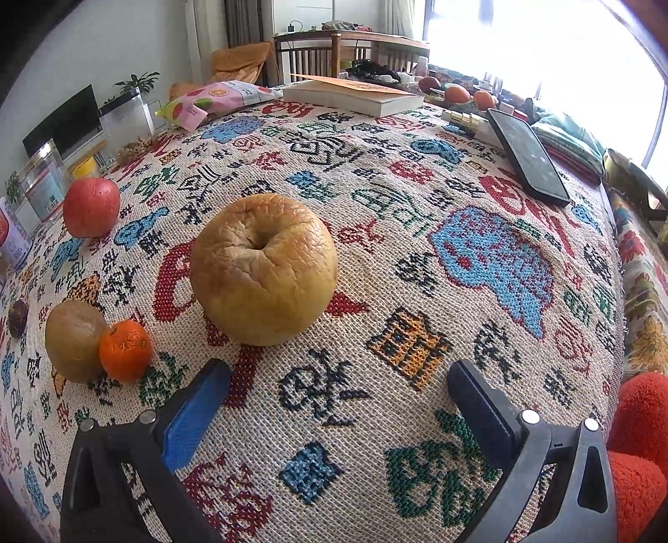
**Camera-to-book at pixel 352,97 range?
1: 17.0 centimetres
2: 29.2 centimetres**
2

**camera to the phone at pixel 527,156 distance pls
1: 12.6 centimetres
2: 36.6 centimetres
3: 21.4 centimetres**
3

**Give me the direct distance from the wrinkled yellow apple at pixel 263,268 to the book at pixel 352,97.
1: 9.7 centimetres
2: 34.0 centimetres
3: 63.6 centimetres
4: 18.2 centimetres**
2

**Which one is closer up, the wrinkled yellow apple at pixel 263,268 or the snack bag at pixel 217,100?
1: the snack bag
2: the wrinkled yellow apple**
2

